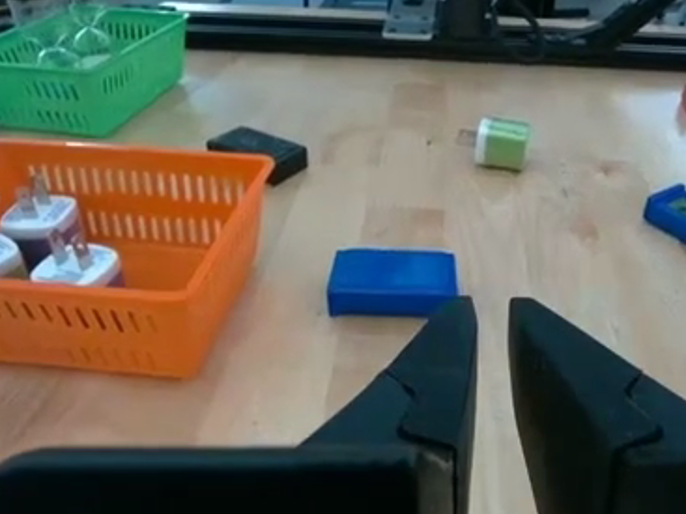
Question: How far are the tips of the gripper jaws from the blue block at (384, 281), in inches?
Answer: around 7.3 inches

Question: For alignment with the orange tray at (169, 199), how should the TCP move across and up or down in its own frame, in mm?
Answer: 148 millimetres left / 45 millimetres down

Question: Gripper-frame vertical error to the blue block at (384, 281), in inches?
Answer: 2.9 inches down

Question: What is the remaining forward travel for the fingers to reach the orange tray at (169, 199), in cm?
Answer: around 20.1 centimetres

